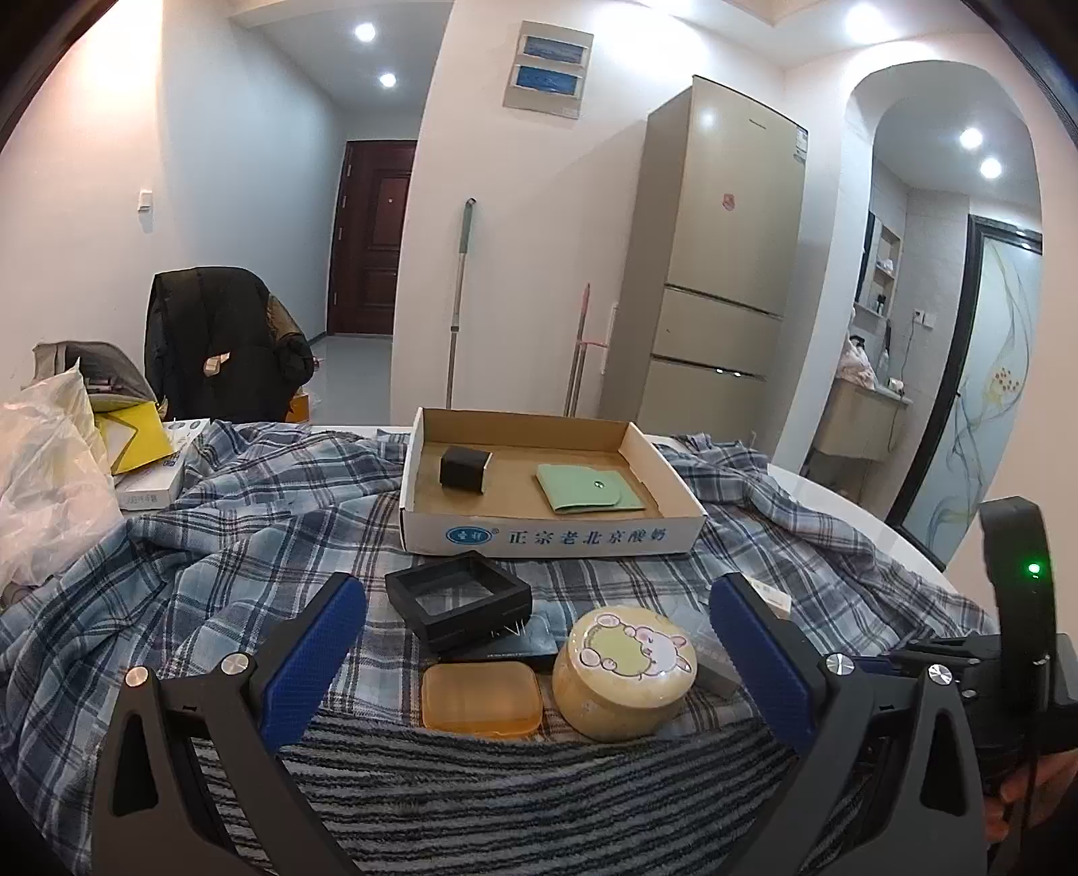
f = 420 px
Query: How much is the distance from the blue plaid shirt at x=201, y=539 to the black square frame box at x=458, y=593, in cm? Roughly is fine.
Result: Roughly 19 centimetres
Query: How broad is the black cube, in cm? Roughly is fine.
Result: Roughly 4 centimetres
Query: hey which is further back, the black cube or the cardboard tray
Result: The black cube
Query: Tell me: the black jacket or the green pouch, which is nearer the camera?
Result: The green pouch
Query: Please estimate how far the grey striped towel at x=506, y=774 lies from the orange translucent case at x=482, y=697. Use cm. Roughly is fine.
Result: Roughly 5 centimetres
